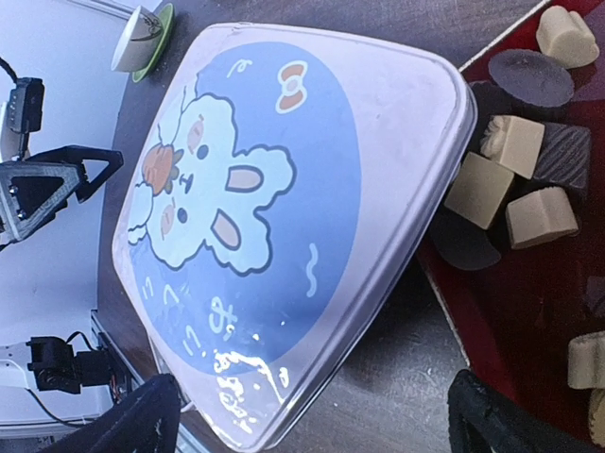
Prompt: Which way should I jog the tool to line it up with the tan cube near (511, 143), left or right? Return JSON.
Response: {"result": "right"}

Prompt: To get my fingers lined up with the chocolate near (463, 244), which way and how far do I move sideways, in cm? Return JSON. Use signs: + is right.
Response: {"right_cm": 5.8}

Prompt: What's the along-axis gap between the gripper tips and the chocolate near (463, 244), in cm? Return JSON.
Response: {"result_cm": 3.8}

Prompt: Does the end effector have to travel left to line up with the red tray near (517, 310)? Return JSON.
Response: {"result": false}

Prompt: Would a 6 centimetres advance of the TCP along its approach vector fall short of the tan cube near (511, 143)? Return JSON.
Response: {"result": false}

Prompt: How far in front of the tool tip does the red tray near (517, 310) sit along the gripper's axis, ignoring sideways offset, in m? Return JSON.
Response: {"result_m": 0.020}

